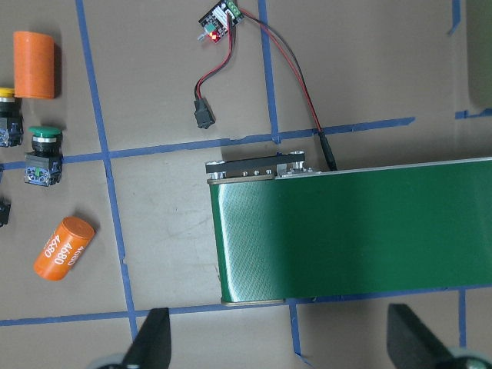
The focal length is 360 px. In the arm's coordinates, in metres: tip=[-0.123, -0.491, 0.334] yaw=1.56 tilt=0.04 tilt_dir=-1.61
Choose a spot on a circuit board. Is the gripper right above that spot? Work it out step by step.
Circuit board: at (214, 21)
Where the gripper would land: (269, 208)
Gap right in the image ≈ -0.068 m
Gap up in the image ≈ 0.237 m
Image right, in the arm's axes = (cos(yaw), sin(yaw)) = (cos(1.56), sin(1.56)) = (0.011, 1.000)
Image up, in the arm's axes = (-sin(yaw), cos(yaw)) = (-1.000, 0.011)
Move = gap right × image right + gap up × image up = -0.068 × (0.011, 1.000) + 0.237 × (-1.000, 0.011) = (-0.238, -0.065) m
Target = tip + move = (-0.123, -0.491) + (-0.238, -0.065) = (-0.361, -0.556) m
Length of the move = √((-0.238)² + (-0.065)²) = 0.247 m
Lined up (within 0.02 m)? 0.247 ≥ 0.02, so no
